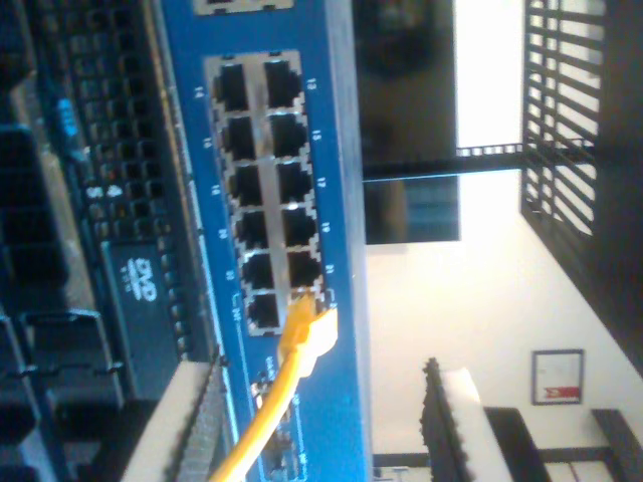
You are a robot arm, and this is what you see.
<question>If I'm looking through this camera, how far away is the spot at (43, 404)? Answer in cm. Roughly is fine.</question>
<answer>20cm</answer>
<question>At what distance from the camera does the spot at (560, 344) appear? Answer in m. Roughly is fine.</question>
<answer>2.57m</answer>
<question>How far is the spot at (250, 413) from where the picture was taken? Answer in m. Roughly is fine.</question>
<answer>0.21m</answer>
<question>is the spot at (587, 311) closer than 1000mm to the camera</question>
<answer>No</answer>
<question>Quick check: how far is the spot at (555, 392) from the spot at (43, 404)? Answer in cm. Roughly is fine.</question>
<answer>272cm</answer>
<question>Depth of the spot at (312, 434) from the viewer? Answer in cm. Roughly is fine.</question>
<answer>21cm</answer>
